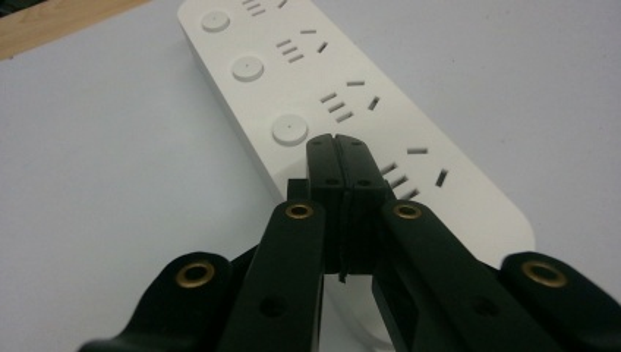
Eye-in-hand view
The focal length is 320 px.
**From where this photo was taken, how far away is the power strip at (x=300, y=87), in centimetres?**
15 cm

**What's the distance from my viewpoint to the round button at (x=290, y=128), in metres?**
0.13 m

